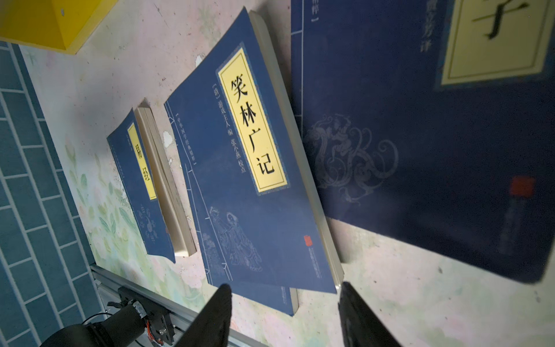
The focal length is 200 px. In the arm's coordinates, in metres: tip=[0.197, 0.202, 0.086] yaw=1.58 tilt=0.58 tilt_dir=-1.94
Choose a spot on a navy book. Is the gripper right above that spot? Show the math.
Navy book: at (263, 232)
Spot straight below the gripper: (317, 242)
Offset right in the picture ≈ -0.049 m
Offset up in the picture ≈ -0.009 m (measured in the arm's xy plane; from this camera angle, the point appears above the landing spot)
Picture right, in the arm's axes = (cos(yaw), sin(yaw)) = (cos(1.58), sin(1.58)) = (-0.009, 1.000)
Picture up, in the arm's axes = (-sin(yaw), cos(yaw)) = (-1.000, -0.009)
Move = offset right × picture right + offset up × picture up = -0.049 × (-0.009, 1.000) + (-0.009) × (-1.000, -0.009) = (0.009, -0.049) m
Target = tip + move = (0.197, 0.202) + (0.009, -0.049) = (0.206, 0.153) m
Length of the move = √(0.009² + (-0.049)²) = 0.050 m
Lined up (within 0.02 m)? 0.050 ≥ 0.02, so no
